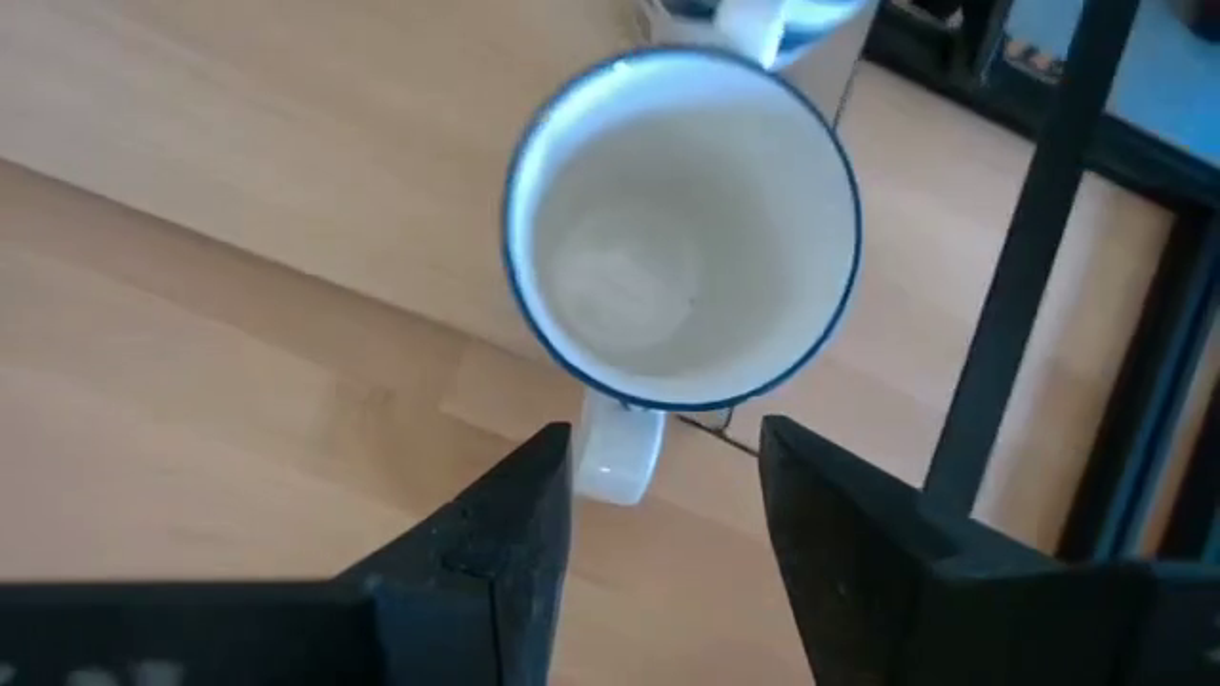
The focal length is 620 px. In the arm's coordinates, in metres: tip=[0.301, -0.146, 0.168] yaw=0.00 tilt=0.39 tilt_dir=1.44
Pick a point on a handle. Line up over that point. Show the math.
Handle: pixel (620, 454)
Where the gripper would land: (643, 425)
Offset right in the picture ≈ -0.006 m
Offset up in the picture ≈ -0.007 m
Picture right, in the arm's axes = (cos(yaw), sin(yaw)) = (cos(0.00), sin(0.00)) = (1.000, 0.000)
Picture up, in the arm's axes = (-sin(yaw), cos(yaw)) = (0.000, 1.000)
Move = offset right × picture right + offset up × picture up = -0.006 × (1.000, 0.000) + (-0.007) × (0.000, 1.000) = (-0.006, -0.007) m
Goal = tip + move = (0.301, -0.146) + (-0.006, -0.007) = (0.295, -0.153) m
Length of the move = √((-0.006)² + (-0.007)²) = 0.009 m
Already lined up (within 0.02 m)? 0.009 < 0.02, so yes
